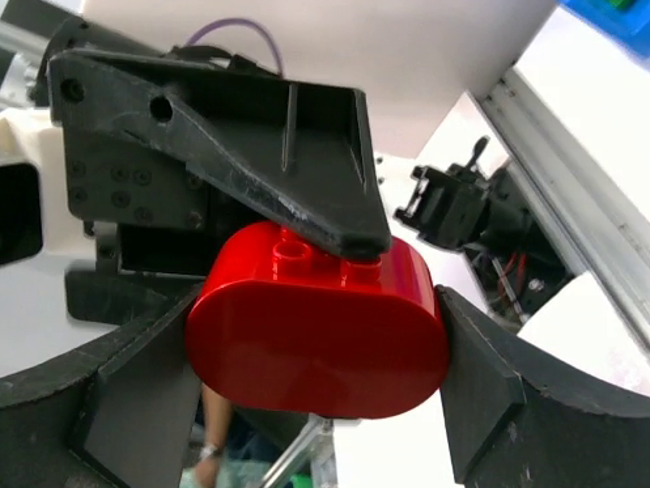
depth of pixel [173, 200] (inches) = 7.5
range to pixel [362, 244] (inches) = 4.5
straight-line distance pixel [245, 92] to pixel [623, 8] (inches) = 21.1
